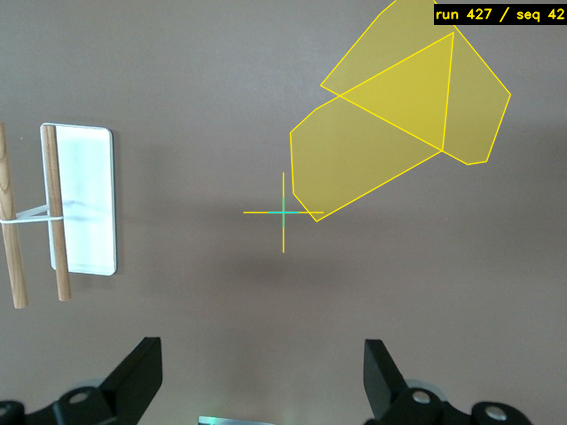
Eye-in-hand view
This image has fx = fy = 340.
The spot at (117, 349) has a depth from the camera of 62 centimetres.
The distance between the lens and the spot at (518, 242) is 54 centimetres.
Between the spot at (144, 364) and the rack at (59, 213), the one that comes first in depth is the spot at (144, 364).
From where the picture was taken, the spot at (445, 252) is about 55 centimetres away.
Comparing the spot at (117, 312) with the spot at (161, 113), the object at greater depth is the spot at (117, 312).
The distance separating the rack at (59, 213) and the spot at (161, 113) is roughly 20 centimetres.
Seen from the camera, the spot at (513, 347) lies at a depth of 59 centimetres.
